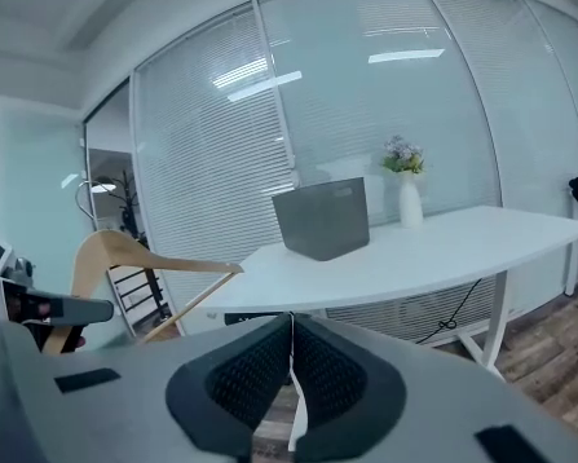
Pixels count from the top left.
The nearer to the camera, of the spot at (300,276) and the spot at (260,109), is the spot at (300,276).
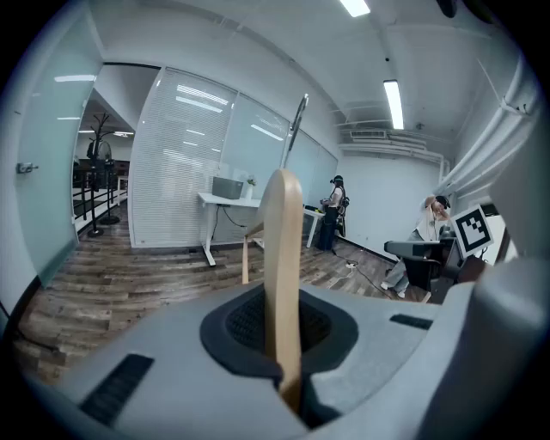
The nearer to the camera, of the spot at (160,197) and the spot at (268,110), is the spot at (160,197).
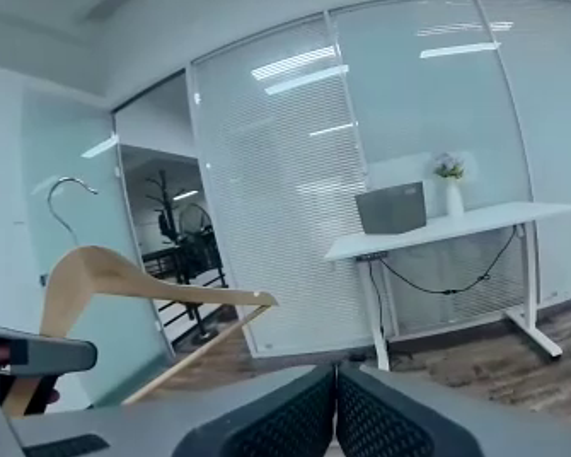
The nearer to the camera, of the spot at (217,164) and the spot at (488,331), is the spot at (488,331).
